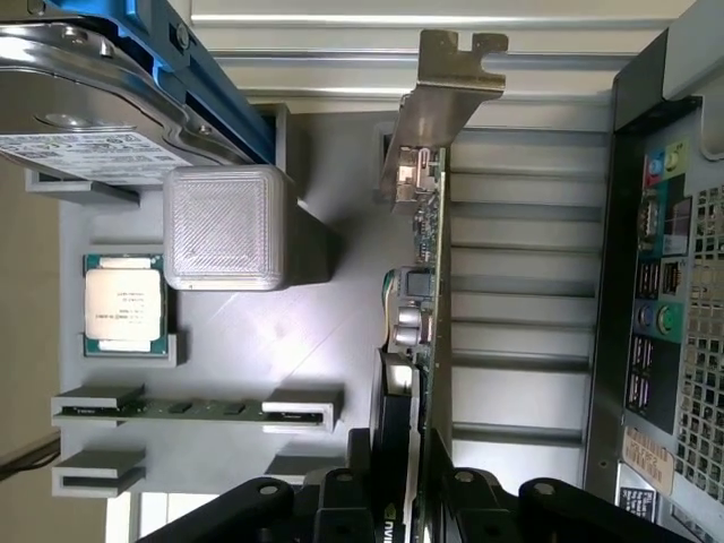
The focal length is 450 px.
> Order the grey parts tray at column 339, row 339 and the case at column 668, row 284 by distance to the camera: which is closest?
The case is the nearer one.
> How far is the white block at column 226, row 226 from where the picture was taken?
I'd say 98 mm.
> How wide should I open the fingers to get around the white block at column 226, row 226?
Something like 28 mm.
> Roughly how far is the grey parts tray at column 339, row 339 from the white block at column 226, row 226 in the actual scene?
My estimate is 149 mm.
> Range to the memory stick at column 192, row 407?
It's about 237 mm away.
